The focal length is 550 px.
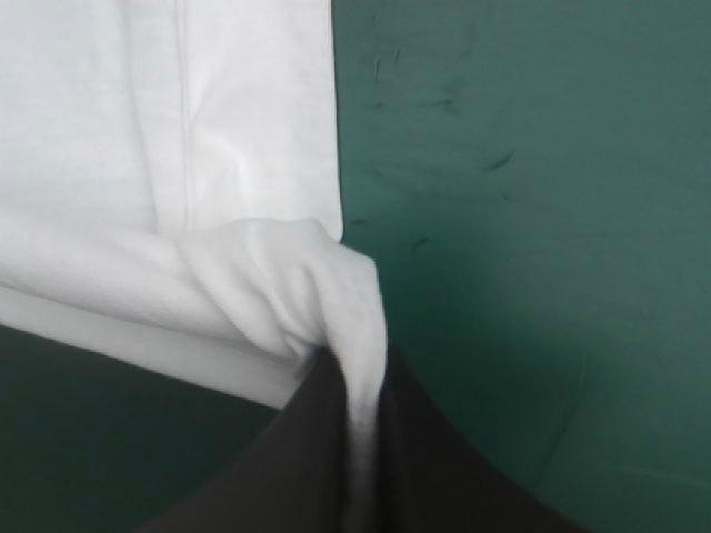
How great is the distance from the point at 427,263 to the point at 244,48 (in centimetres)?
8.3

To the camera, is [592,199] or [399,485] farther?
[592,199]

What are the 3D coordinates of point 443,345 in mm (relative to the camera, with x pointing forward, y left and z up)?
(156, -25, -30)

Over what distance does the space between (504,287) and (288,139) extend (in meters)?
0.07

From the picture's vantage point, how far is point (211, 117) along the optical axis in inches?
6.44

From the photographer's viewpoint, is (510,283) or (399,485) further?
(510,283)

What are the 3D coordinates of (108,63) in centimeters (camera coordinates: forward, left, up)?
(17.0, 7.5, 5.4)

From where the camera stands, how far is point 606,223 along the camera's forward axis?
15.1cm

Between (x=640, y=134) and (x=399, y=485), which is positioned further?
(x=640, y=134)

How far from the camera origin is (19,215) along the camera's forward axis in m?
0.17

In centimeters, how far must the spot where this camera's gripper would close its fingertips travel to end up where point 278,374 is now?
4.1

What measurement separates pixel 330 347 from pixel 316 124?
0.07m

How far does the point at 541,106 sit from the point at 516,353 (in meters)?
0.07

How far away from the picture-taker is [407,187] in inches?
6.23

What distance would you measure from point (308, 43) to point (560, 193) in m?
0.08

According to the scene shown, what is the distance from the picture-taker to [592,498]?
5.91 inches

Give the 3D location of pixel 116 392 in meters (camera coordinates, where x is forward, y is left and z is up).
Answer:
(0.171, 0.074, -0.047)

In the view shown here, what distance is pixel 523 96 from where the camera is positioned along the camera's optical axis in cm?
15.4

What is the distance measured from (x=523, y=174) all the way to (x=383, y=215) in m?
0.04

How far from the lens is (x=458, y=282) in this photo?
156 millimetres

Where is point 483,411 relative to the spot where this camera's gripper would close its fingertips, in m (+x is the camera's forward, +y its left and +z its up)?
(0.032, -0.035, -0.016)

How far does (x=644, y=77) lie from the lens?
0.15m

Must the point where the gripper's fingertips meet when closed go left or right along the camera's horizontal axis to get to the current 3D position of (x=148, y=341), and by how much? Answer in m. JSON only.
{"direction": "left", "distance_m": 0.063}

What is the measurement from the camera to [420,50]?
15.9 cm

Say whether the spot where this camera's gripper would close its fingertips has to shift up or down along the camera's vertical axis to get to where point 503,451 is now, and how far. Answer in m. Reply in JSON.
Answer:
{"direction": "down", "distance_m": 0.026}
